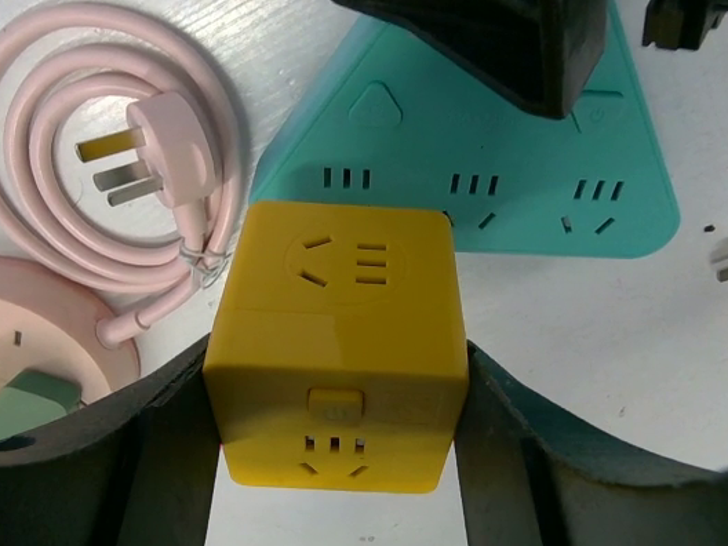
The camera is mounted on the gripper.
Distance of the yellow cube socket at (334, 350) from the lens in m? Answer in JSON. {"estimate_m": 0.119}
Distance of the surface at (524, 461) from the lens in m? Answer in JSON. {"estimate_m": 0.077}
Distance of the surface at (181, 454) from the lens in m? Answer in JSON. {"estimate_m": 0.102}
